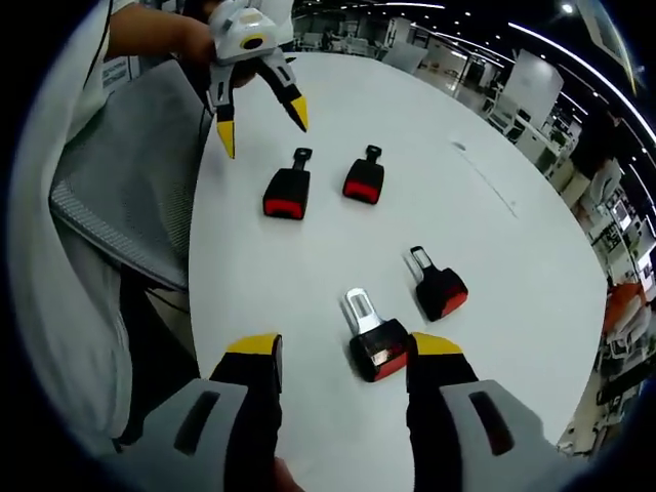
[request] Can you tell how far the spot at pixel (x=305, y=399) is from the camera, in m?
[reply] about 0.154 m
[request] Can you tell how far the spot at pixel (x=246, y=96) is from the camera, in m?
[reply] about 0.506 m
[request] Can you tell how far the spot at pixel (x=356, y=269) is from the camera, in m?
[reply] about 0.240 m
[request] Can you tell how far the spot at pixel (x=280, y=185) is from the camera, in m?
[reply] about 0.254 m
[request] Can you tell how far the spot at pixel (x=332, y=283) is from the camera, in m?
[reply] about 0.225 m
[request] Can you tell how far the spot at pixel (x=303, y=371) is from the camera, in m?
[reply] about 0.169 m
